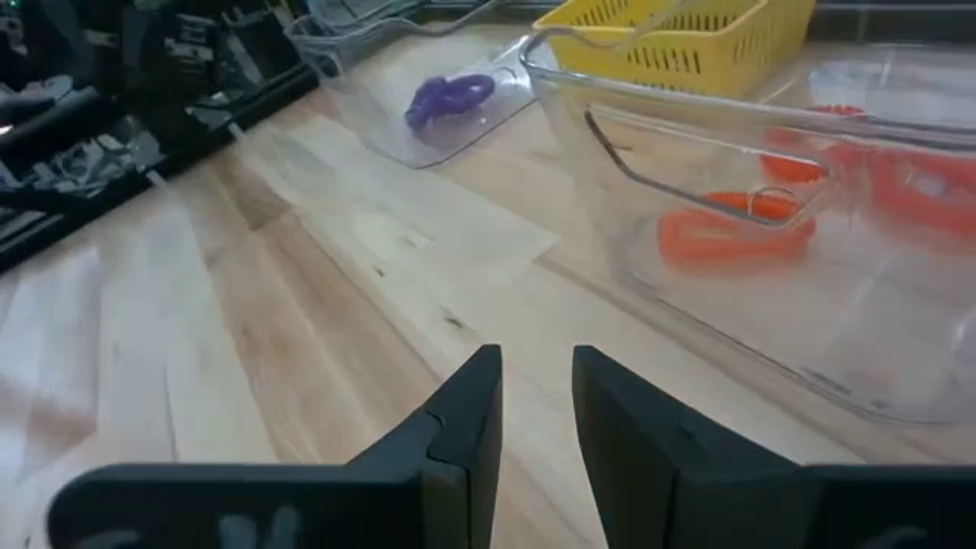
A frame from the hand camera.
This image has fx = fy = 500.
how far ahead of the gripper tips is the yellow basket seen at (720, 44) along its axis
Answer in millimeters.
184
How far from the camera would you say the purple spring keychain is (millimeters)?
417
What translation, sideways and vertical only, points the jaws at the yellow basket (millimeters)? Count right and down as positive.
(108, -79)
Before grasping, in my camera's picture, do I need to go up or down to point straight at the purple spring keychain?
up
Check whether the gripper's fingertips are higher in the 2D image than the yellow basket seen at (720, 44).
no
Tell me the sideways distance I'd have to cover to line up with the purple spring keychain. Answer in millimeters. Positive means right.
-49
